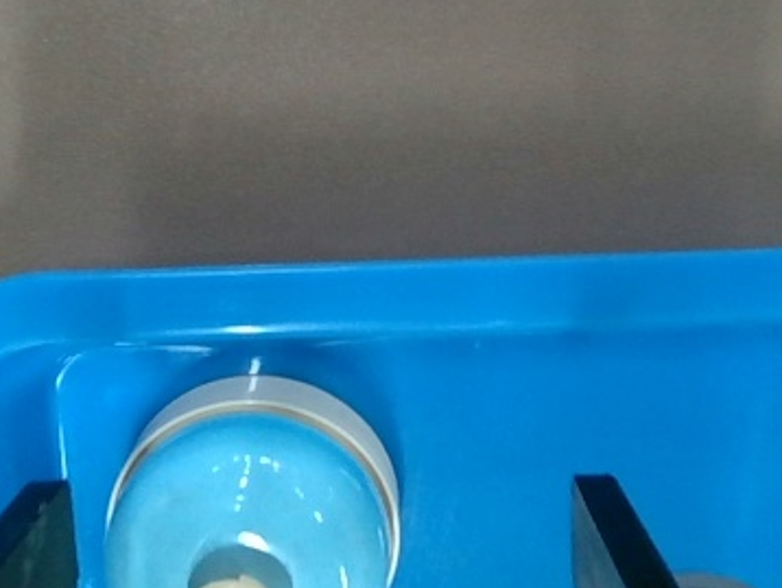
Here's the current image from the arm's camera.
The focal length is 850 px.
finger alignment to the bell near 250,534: left 0.5 inches, down 0.2 inches
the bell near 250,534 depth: 6.1 inches
